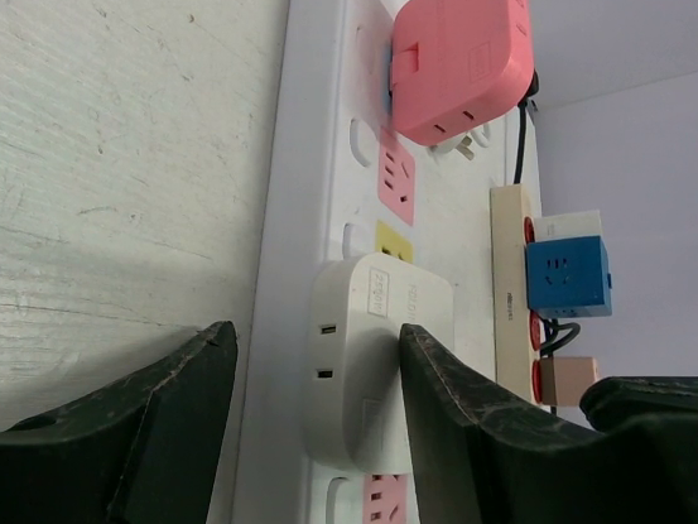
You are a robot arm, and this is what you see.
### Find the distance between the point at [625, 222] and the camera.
Its depth is about 739 millimetres.

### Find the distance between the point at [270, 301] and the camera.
Its depth is about 165 millimetres.

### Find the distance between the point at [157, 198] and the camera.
Its depth is about 140 millimetres.

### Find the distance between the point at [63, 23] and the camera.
Its depth is about 121 millimetres.

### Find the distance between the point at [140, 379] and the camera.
Its depth is about 96 millimetres.

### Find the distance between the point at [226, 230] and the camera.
Its depth is about 164 millimetres.

